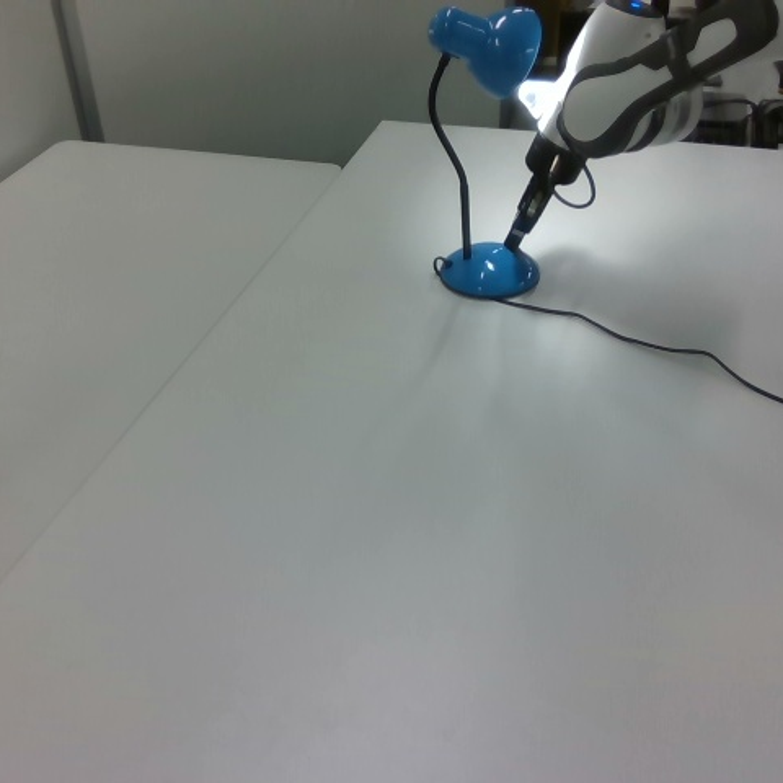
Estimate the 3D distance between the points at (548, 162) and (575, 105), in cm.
17.4
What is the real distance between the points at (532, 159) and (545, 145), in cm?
2.9
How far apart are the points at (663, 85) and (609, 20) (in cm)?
15.9
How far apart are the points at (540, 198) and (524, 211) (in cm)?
2.9
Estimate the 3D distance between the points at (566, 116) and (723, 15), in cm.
19.4
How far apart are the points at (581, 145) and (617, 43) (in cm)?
13.9
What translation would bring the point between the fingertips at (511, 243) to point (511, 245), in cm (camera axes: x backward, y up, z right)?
1.3, -0.4, -0.2
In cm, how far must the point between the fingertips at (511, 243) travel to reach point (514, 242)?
1.8
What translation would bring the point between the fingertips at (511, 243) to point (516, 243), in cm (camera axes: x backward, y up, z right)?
1.9, -0.3, 0.3
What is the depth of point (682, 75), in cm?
102.2
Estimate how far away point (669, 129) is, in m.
1.140
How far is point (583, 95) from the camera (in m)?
1.098
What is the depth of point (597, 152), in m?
1.125
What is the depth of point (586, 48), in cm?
117.9
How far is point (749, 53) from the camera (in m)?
0.985
